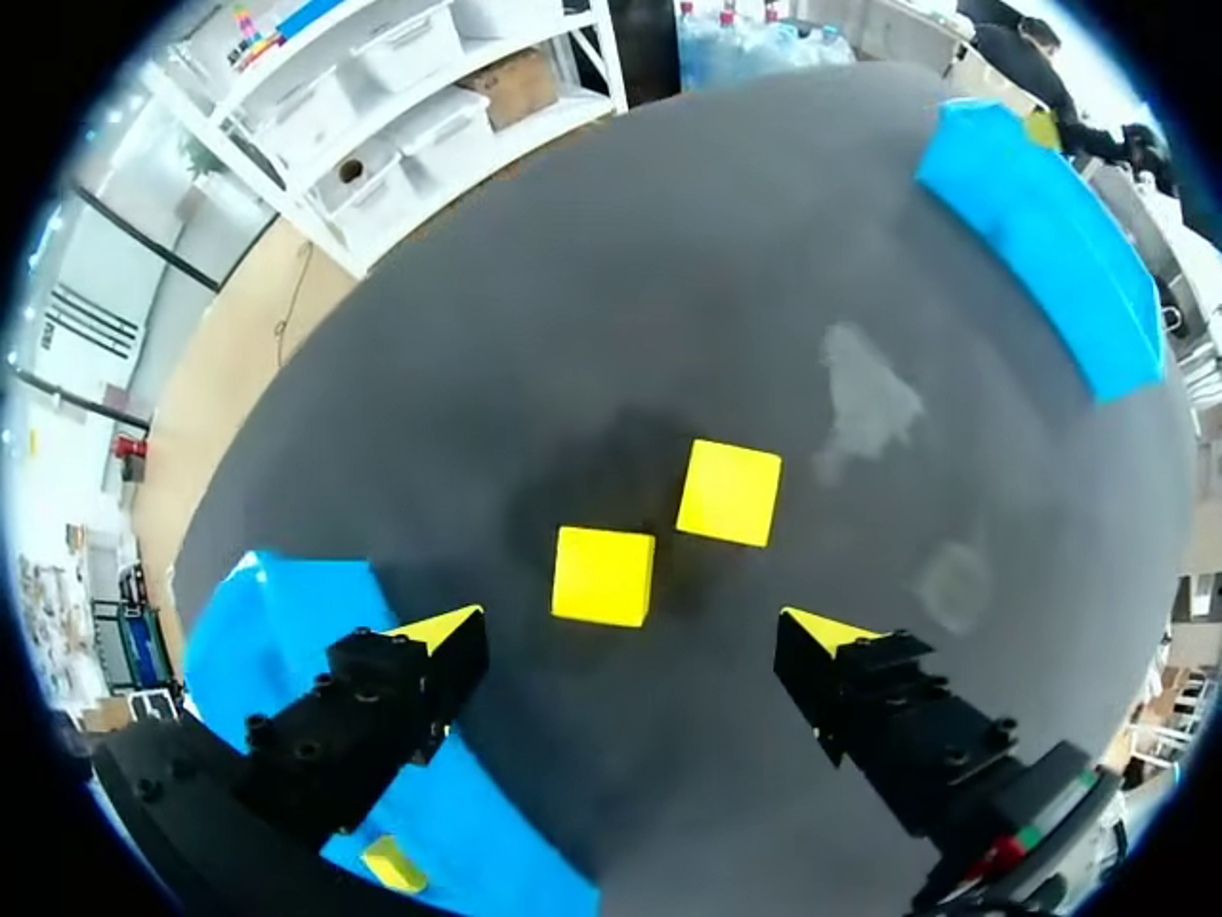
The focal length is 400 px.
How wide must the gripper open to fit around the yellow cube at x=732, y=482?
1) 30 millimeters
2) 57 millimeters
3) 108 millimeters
1
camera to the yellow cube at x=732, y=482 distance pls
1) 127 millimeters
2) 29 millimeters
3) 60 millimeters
1
